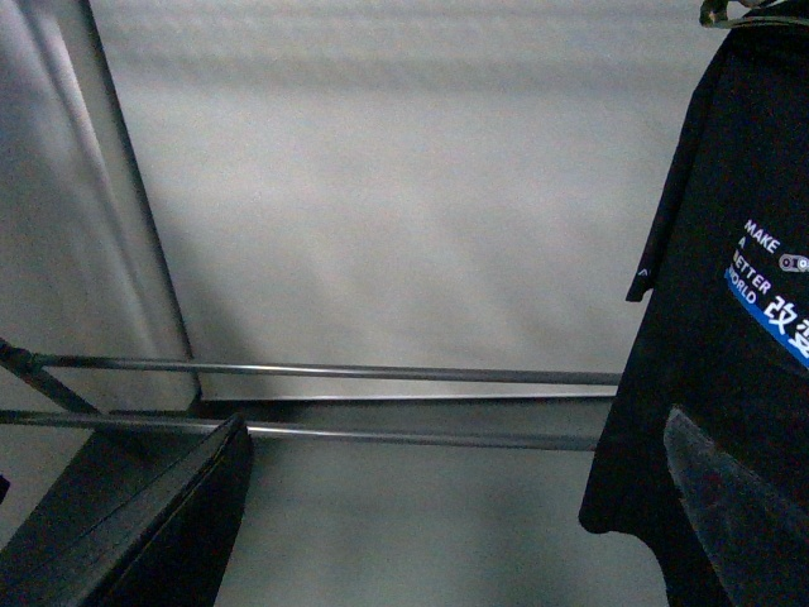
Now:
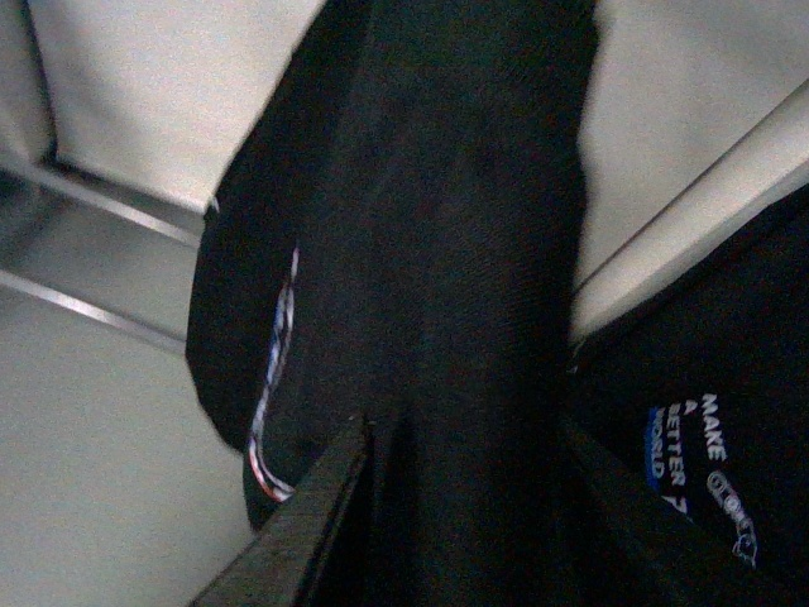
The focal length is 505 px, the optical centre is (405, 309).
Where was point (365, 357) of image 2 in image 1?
moved
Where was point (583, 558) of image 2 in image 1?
on the gripper
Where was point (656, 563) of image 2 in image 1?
on the gripper
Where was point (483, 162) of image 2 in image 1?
moved
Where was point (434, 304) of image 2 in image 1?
moved
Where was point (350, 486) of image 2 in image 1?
on the gripper
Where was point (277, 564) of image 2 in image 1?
on the gripper
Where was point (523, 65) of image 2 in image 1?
out of view
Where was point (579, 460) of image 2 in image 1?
on the gripper
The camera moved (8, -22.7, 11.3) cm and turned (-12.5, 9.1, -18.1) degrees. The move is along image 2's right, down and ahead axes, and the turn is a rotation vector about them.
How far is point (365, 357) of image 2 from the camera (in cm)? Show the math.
Same point in image 1: it moved, so can't triangulate
Depth by eye ≈ 11.4 cm
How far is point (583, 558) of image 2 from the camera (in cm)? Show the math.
Same point in image 1: it moves with the camera, so can't triangulate
Depth by eye ≈ 7.6 cm
